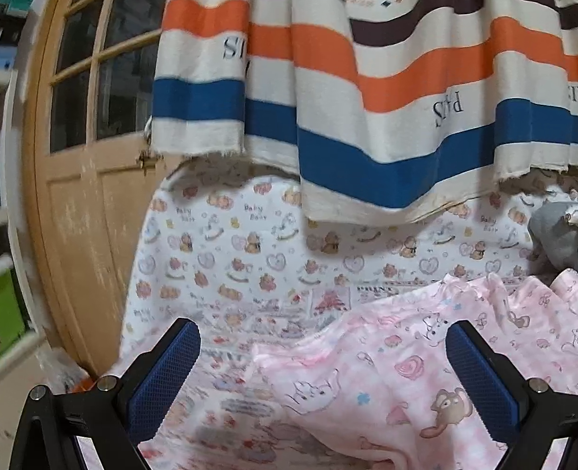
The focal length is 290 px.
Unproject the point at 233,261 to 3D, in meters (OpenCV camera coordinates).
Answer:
(-0.097, 0.045, 0.496)

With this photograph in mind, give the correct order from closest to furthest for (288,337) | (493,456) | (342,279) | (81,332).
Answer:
(493,456)
(288,337)
(342,279)
(81,332)

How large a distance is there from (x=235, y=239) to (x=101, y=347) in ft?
2.84

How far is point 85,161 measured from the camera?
701 millimetres

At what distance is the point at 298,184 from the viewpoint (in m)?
0.45

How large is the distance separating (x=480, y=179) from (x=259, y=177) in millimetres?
359

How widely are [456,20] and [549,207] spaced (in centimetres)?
35.4

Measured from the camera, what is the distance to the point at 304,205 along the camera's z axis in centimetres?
38.6

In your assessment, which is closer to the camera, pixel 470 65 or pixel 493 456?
pixel 493 456

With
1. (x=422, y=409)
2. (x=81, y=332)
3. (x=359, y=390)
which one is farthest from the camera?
(x=81, y=332)

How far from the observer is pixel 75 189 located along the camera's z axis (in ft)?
2.41

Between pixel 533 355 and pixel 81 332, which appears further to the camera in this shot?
pixel 81 332

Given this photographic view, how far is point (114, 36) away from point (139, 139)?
37.8cm

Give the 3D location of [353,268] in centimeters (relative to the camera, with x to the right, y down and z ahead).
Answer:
(10.3, 5.4, 46.4)

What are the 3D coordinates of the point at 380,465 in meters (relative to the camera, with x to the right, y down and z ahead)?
(0.054, 0.150, 0.138)

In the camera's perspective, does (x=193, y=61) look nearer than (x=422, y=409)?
No

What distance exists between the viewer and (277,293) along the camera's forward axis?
49.5cm

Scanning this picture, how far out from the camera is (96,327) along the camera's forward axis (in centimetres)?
86.1

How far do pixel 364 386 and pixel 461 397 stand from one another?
85mm

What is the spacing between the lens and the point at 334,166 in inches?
13.59

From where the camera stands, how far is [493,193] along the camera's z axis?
0.39m

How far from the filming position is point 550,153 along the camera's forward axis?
12.01 inches

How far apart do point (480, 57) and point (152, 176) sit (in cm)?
75.5
